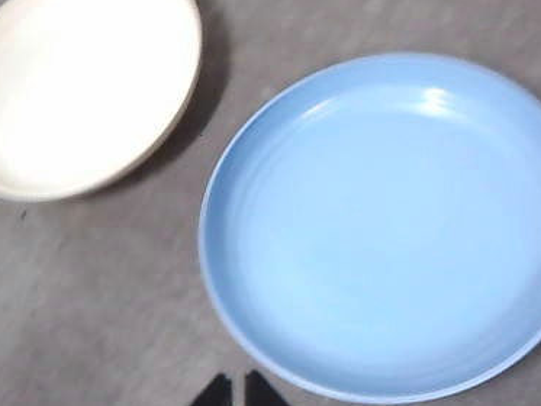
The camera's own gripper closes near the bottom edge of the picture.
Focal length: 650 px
**Question:** Which direction and how far sideways to align the fingertips with the blue plate @ (399, 224)?
**Answer:** Right 0.090 metres

**Question:** Estimate how far from the lens the blue plate @ (399, 224) is.
**Answer:** 0.360 metres

**Question:** For alignment with the white plate @ (73, 83), how should the TCP move across and up or down in its own frame?
**Answer:** Left 0.119 metres and up 0.003 metres

**Question:** Tell me the along-axis distance from the gripper's tips to the white plate @ (73, 83).
**Answer:** 0.387 metres

